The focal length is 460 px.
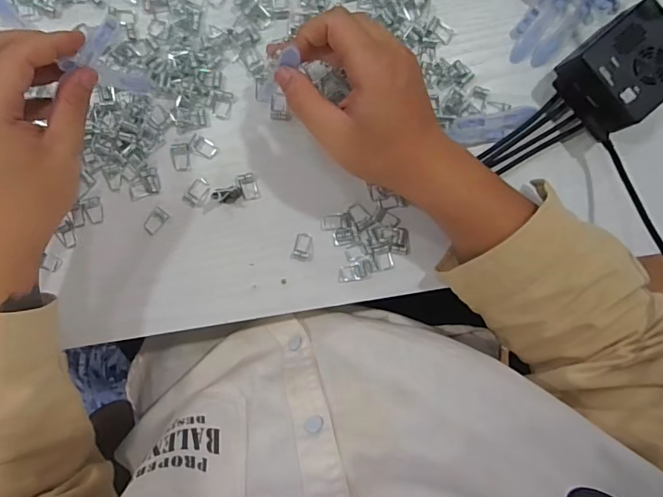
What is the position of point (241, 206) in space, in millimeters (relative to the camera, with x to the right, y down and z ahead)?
(-80, -38, 403)

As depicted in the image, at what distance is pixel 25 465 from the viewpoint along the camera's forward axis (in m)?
0.323

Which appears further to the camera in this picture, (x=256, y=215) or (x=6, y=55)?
(x=256, y=215)

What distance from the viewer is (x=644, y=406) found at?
326 mm

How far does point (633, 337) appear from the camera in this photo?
0.358 m

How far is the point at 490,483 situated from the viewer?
291 mm

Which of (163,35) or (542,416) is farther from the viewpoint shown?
(163,35)

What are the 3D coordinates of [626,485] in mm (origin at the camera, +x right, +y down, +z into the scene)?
(165, 133, 269)

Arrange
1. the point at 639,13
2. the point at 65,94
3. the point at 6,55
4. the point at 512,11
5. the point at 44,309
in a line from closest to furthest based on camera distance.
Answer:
1. the point at 6,55
2. the point at 65,94
3. the point at 44,309
4. the point at 639,13
5. the point at 512,11

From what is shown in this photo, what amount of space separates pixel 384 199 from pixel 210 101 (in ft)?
0.576

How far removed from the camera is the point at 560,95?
41.6 cm

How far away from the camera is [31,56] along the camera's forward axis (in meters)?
0.272

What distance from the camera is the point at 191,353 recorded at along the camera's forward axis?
0.492m

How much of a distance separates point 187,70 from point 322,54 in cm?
13.1

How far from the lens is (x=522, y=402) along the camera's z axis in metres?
0.333

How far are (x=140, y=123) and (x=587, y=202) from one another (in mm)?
405

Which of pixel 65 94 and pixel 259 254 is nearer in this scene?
pixel 65 94

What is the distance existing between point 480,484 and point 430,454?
0.039m

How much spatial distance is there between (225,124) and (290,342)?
217 mm

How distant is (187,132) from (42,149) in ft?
0.438

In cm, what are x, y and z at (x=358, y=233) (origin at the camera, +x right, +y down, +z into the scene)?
(2.3, -1.4, 40.8)

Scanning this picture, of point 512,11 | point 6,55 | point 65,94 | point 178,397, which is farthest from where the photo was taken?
point 178,397

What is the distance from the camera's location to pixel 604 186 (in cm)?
42.9
